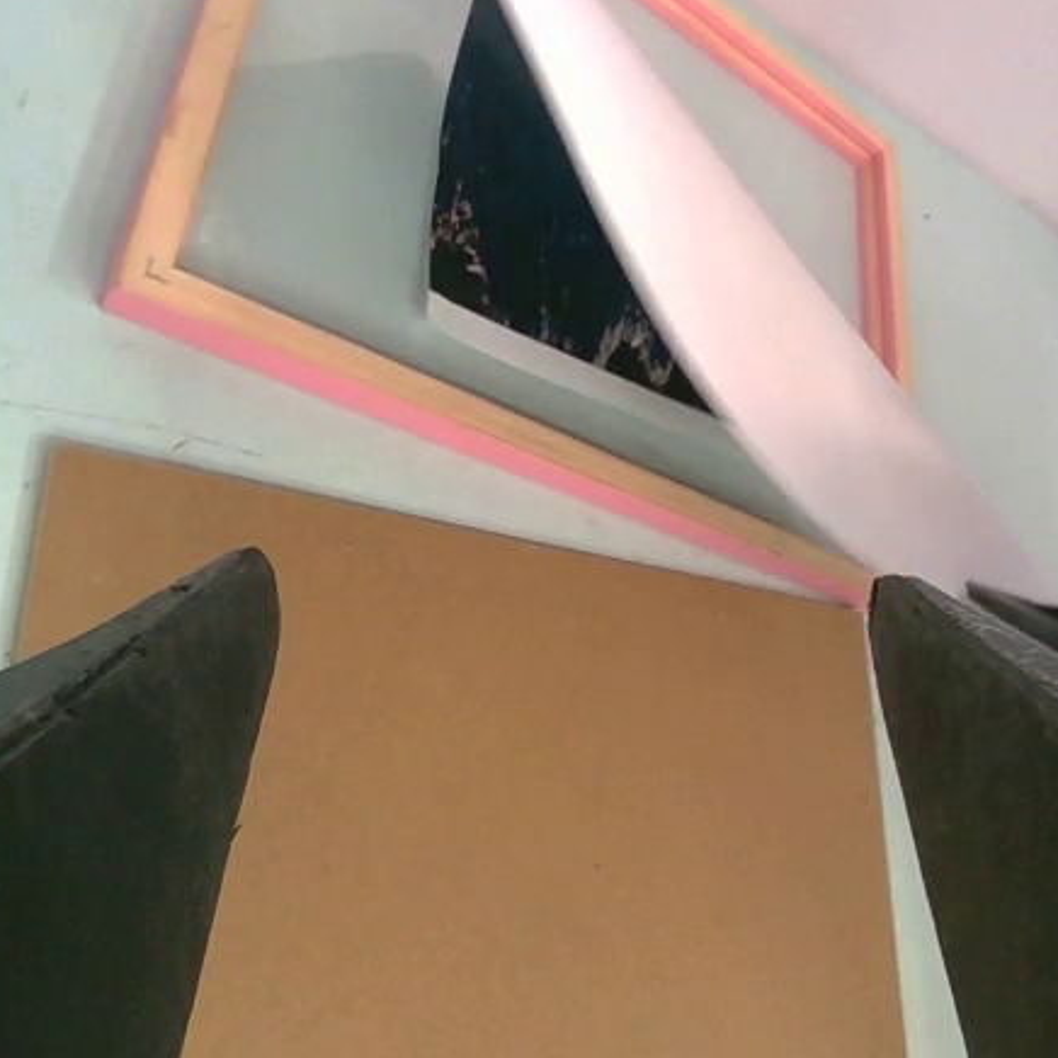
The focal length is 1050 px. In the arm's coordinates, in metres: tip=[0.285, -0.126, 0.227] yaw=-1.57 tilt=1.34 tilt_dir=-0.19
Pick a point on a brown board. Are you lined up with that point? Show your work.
Brown board: pixel (561, 857)
Spot straight below the gripper: (107, 762)
Gap right in the picture: about 0.170 m
Gap up in the picture: about -0.022 m
Picture right, in the arm's axes = (cos(yaw), sin(yaw)) = (cos(-1.57), sin(-1.57)) = (0.001, -1.000)
Picture up, in the arm's axes = (-sin(yaw), cos(yaw)) = (1.000, 0.001)
Move = gap right * picture right + gap up * picture up = 0.170 * (0.001, -1.000) + (-0.022) * (1.000, 0.001) = (-0.022, -0.170) m
Target = tip + move = (0.285, -0.126) + (-0.022, -0.170) = (0.263, -0.296) m
Distance to move = sqrt((-0.022)^2 + (-0.170)^2) = 0.171 m
Lined up (within 0.02 m)? 0.171 >= 0.02, so no
